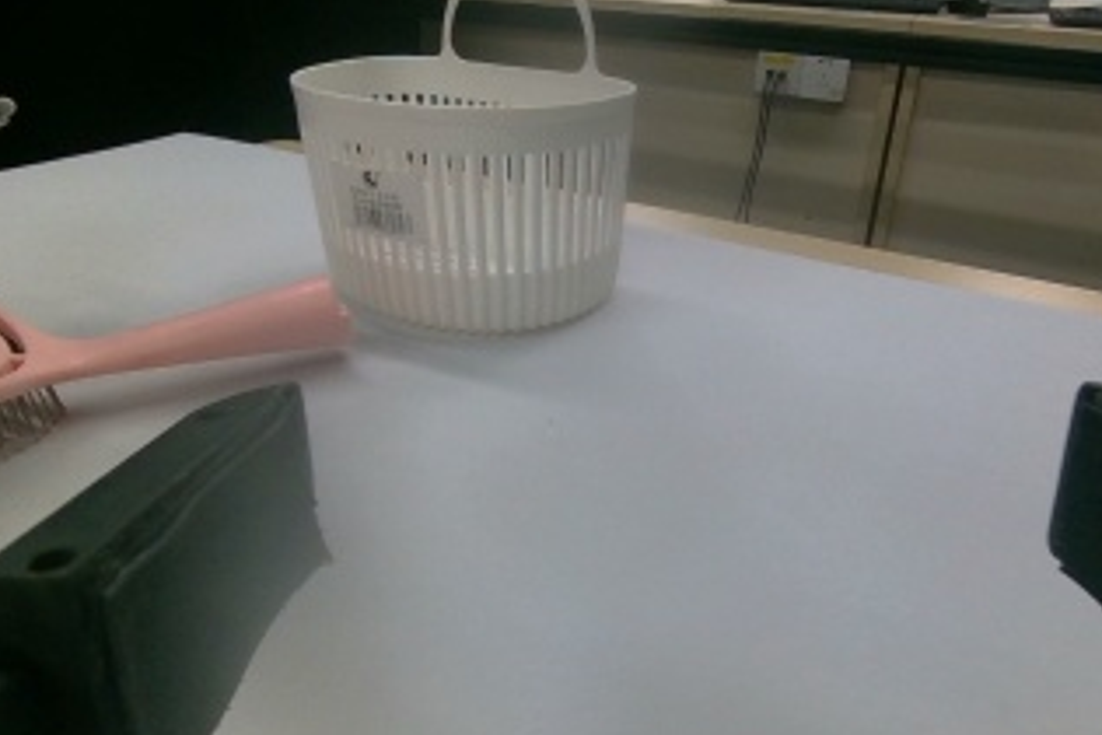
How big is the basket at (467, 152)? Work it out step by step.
Real size ≈ 14.2 cm
Edges: (314, 179), (629, 116)
Size in the image = √((629 − 314)² + (179 − 116)²) = 321 px
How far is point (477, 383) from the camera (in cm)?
30.7
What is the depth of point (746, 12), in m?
1.388
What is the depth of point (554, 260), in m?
0.333
